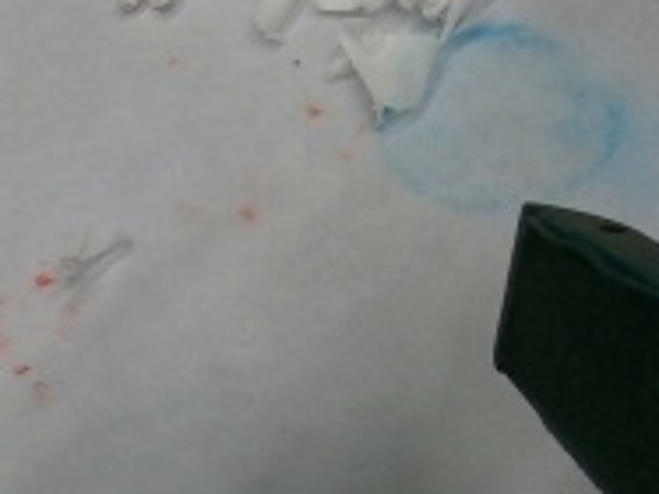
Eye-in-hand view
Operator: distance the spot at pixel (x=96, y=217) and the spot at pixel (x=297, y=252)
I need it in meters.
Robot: 0.047 m
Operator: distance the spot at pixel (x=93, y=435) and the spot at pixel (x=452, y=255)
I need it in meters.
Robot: 0.075 m
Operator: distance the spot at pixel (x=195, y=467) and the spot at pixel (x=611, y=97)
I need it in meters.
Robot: 0.108 m
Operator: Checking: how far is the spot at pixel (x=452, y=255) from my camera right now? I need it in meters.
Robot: 0.148 m
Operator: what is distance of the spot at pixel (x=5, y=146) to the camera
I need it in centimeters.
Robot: 18.3 cm
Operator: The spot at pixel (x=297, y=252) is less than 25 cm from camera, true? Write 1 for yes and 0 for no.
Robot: 1
